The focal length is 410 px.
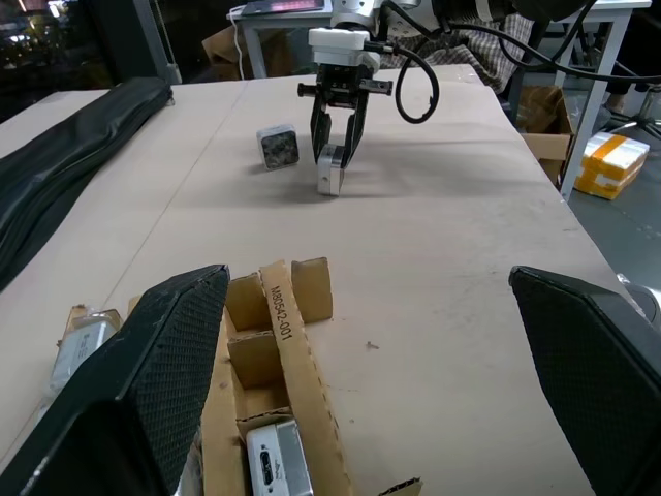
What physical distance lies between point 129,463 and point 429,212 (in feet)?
1.091

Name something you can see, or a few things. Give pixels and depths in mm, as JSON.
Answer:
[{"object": "tan cardboard divider tray", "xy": [294, 320], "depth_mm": 225}]

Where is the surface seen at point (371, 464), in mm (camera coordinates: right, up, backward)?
(20, -106, -202)

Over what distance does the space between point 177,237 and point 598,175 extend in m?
1.616

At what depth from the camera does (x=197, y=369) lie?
8.1 cm

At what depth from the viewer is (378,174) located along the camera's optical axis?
422mm

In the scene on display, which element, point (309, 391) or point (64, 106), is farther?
point (64, 106)

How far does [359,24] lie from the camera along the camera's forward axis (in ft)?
1.175

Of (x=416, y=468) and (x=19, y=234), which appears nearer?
(x=416, y=468)

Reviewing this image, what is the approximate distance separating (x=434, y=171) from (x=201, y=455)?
1.115 ft

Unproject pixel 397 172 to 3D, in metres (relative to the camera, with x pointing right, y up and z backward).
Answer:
(0.069, 0.083, -0.423)

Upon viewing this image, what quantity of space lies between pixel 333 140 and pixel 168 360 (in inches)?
17.66

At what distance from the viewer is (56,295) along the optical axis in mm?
326

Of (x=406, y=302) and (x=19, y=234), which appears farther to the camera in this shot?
(x=19, y=234)

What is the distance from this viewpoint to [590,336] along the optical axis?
0.232ft

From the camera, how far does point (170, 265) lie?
343mm

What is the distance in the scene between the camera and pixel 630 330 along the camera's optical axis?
6.6 centimetres

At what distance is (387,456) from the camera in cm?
20.5
